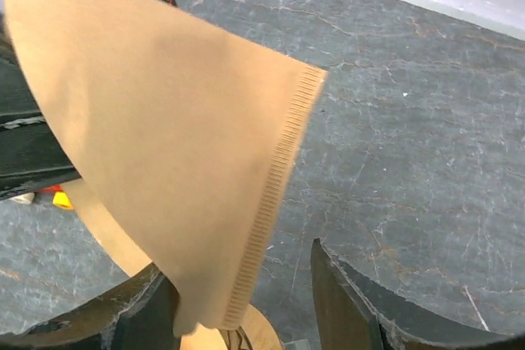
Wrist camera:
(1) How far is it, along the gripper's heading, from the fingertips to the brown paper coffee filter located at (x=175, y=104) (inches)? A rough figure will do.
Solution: Roughly 1 inch
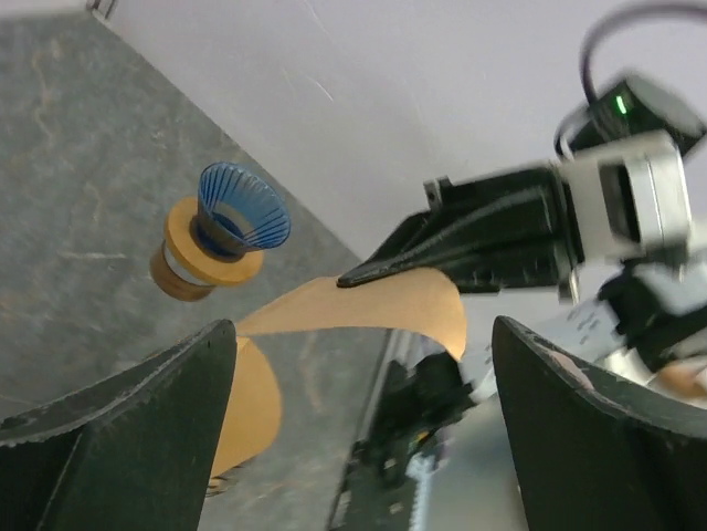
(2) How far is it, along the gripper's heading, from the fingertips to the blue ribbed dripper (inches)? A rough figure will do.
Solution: Roughly 10 inches
